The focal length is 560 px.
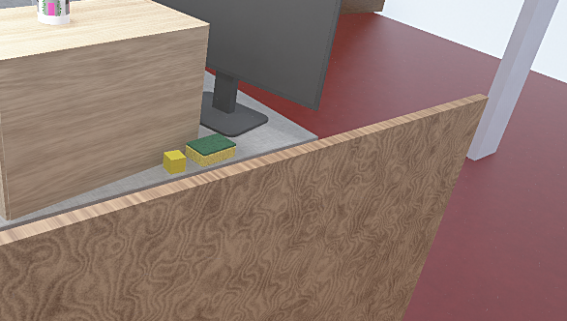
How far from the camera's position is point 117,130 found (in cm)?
103.2

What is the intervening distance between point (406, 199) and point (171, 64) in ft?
1.68

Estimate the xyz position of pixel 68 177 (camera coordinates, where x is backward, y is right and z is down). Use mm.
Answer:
(-983, -387, 30)

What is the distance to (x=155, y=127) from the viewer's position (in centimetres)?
111.0

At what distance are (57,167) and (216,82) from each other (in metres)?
0.55

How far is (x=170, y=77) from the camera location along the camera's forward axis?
1.09 m

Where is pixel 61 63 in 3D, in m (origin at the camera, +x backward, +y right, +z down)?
(-0.879, -0.354, -0.155)

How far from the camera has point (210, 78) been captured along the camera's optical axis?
1644 mm

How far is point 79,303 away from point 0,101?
1.269 ft

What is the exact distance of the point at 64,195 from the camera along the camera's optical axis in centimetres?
99.3

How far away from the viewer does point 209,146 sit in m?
1.21

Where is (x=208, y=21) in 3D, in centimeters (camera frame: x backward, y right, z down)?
(-135.2, -18.1, -33.2)

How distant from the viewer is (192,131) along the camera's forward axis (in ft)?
3.96

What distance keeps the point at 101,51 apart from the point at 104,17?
0.15m

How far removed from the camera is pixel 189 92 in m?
1.15

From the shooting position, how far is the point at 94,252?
0.58m
